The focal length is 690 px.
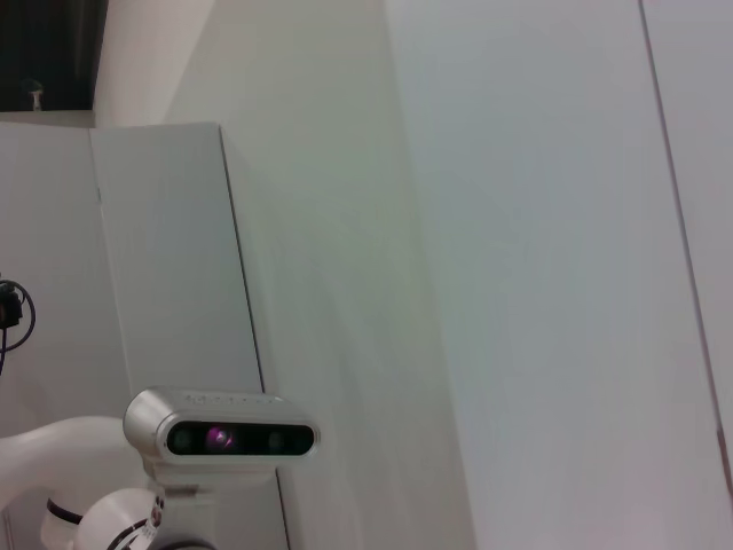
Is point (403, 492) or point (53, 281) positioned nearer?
point (403, 492)

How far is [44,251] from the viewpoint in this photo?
5.569 ft

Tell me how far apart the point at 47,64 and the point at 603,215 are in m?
4.106

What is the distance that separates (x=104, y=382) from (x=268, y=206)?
592mm

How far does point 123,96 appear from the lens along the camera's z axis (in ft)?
10.222

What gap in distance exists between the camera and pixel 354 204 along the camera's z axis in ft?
4.119

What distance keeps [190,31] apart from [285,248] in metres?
0.891

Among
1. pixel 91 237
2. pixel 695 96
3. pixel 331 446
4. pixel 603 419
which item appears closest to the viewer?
pixel 695 96

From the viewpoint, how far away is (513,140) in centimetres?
66.9

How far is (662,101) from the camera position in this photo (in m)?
0.520

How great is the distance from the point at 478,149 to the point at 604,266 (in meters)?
0.199

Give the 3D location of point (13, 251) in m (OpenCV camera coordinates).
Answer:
(-0.861, -0.062, 1.672)

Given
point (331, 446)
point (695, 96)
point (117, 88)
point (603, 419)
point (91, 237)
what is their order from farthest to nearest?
point (117, 88), point (91, 237), point (331, 446), point (603, 419), point (695, 96)

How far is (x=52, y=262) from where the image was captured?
1.700m

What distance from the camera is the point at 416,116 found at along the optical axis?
816 mm

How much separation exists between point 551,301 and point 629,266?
0.331ft

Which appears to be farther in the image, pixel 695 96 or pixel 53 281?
pixel 53 281

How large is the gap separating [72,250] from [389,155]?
3.217ft

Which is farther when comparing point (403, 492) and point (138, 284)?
point (138, 284)

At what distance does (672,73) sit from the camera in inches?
20.12

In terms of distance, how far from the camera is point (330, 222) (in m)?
1.359

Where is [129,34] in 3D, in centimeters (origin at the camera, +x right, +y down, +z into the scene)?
(-98.7, -98.0, 283.2)

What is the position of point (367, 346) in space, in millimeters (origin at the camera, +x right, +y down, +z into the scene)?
(-13, 128, 1277)
